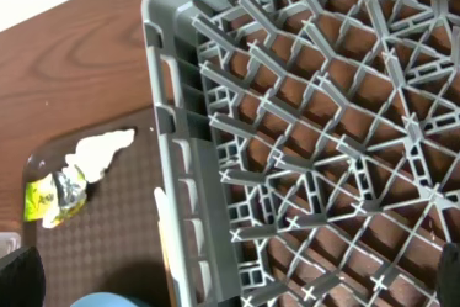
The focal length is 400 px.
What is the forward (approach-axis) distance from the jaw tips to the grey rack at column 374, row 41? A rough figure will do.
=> The grey rack at column 374, row 41: 32 cm.
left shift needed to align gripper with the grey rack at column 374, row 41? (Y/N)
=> N
